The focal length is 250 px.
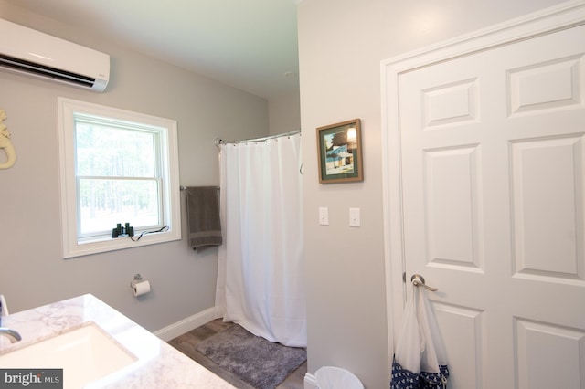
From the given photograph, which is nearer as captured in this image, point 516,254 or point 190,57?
point 516,254

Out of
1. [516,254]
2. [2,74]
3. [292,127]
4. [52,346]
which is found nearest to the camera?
[52,346]

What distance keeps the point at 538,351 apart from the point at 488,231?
509 mm

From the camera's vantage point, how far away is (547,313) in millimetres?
1017

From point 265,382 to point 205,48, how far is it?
2652mm

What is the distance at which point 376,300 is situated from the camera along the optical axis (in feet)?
4.60

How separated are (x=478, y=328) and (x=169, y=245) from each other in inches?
92.1

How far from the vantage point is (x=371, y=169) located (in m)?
1.41

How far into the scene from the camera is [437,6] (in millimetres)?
1190

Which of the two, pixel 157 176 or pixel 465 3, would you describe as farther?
pixel 157 176

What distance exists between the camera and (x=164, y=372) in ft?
2.15

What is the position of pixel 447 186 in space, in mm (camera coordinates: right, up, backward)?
(740, 37, -1211)

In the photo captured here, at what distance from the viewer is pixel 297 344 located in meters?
2.20

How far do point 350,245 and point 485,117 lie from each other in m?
0.90

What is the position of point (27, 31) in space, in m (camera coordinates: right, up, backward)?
(-1.62, 1.00, -1.55)

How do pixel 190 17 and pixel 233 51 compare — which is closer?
pixel 190 17

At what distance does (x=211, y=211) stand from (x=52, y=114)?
55.1 inches

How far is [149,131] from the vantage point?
236cm

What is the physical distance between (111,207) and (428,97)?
2.43 meters

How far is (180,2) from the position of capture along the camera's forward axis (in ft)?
5.31

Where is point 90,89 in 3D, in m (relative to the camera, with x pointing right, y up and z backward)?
(-1.50, 0.78, -1.88)

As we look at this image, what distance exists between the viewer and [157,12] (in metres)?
1.70

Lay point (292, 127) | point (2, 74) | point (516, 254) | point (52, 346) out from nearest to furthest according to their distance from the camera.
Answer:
point (52, 346) → point (516, 254) → point (2, 74) → point (292, 127)
